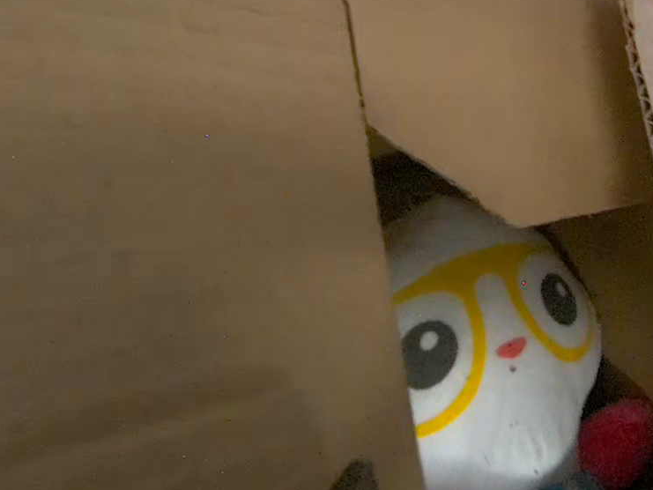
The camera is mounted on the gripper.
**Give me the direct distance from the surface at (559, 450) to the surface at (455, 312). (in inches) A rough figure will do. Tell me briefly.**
Between the surface at (559, 450) and the surface at (455, 312), the distance is 2 in.

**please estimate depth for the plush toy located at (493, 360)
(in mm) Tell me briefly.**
The range from the camera to the plush toy located at (493, 360) is 192 mm.

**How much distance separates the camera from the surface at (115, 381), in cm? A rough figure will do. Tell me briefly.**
Seen from the camera, the surface at (115, 381) lies at a depth of 11 cm.

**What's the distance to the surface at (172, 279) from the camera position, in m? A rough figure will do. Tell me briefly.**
The surface at (172, 279) is at a depth of 0.12 m.

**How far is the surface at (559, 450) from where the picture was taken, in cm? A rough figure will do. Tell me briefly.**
Looking through the camera, the surface at (559, 450) is about 19 cm away.

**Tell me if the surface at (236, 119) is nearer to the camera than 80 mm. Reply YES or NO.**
NO

